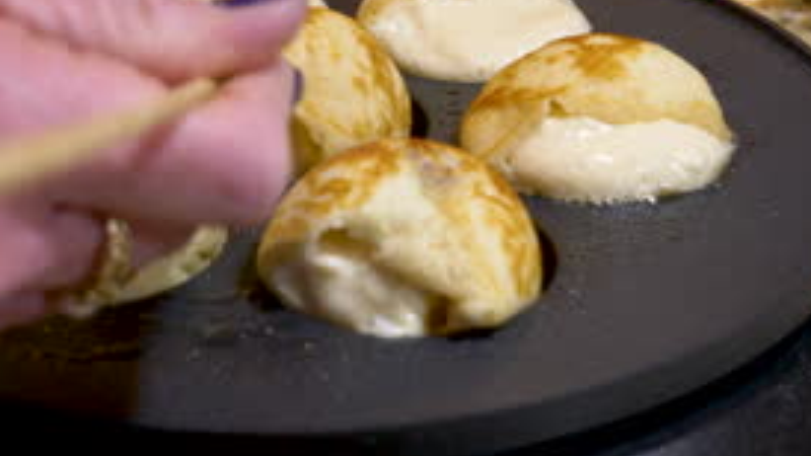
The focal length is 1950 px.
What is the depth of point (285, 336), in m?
0.349
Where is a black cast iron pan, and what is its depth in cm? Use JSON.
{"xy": [534, 365], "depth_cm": 33.6}
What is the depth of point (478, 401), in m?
0.324
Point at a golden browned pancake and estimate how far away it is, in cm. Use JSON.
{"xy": [599, 122], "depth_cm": 39.8}
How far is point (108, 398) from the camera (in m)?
0.327
